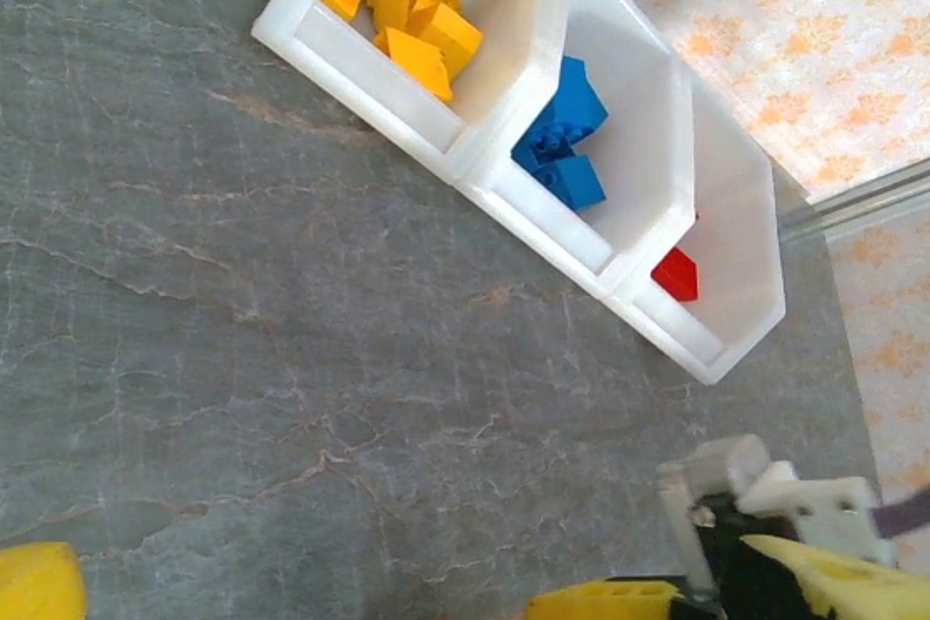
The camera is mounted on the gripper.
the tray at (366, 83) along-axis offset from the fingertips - 9.9 in.
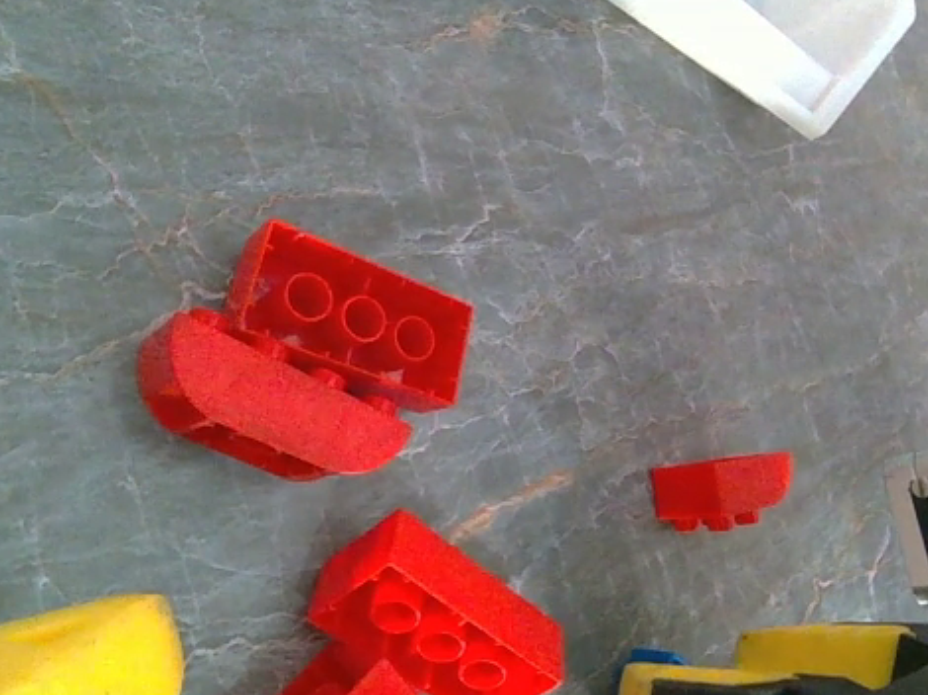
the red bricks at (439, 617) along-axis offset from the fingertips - 3.2 in.
